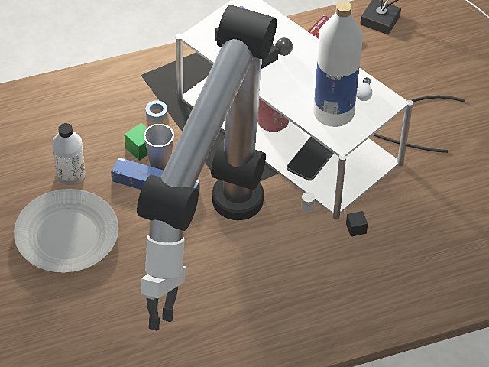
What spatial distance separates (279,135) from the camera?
11.030 ft

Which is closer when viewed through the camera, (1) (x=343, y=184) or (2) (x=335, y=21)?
(2) (x=335, y=21)

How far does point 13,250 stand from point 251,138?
22.42 inches

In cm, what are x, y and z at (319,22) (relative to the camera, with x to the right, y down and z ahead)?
(18.1, -38.8, 356.5)

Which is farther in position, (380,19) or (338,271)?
(380,19)

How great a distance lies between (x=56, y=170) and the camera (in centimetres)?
326.3

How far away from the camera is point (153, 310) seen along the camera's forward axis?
2872 millimetres

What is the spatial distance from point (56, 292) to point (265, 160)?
524mm

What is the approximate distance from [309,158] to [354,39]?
44.4 cm

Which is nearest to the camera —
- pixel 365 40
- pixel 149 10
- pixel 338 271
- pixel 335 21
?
pixel 335 21

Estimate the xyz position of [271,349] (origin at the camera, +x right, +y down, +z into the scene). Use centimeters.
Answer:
(5.5, 33.9, 301.5)

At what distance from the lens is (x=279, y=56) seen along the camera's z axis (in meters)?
3.25

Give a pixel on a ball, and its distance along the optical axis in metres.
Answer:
(284, 46), 3.216 metres

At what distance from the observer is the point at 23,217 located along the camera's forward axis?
125.59 inches

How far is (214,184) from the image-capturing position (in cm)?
324.1

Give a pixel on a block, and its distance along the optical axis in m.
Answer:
[136, 141], 3.290 m

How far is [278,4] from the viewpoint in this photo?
4511mm

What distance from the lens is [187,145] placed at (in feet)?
9.26

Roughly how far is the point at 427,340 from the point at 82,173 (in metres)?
0.84
